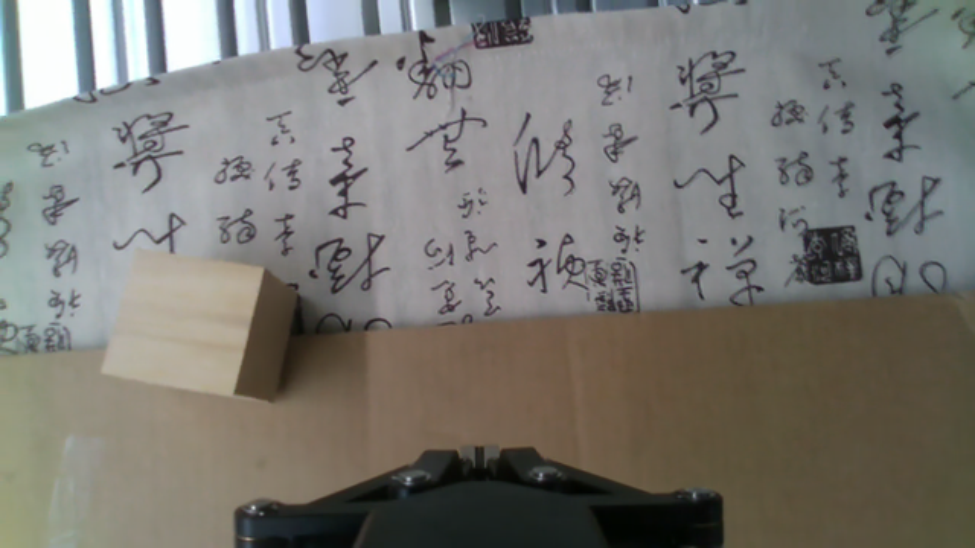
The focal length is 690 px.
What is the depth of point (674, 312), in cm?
37.3
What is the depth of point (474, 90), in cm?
37.9
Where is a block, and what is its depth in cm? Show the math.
Position in the image: (201, 332)
Opposite edges: (119, 311), (287, 339)
Size in the image = √((287 − 119)² + (339 − 311)²) = 170 px
True size ≈ 7.9 cm
Depth = focal length × true size ÷ size in the image = 690 × 7.9 ÷ 170 = 32.1 cm
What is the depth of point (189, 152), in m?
0.38
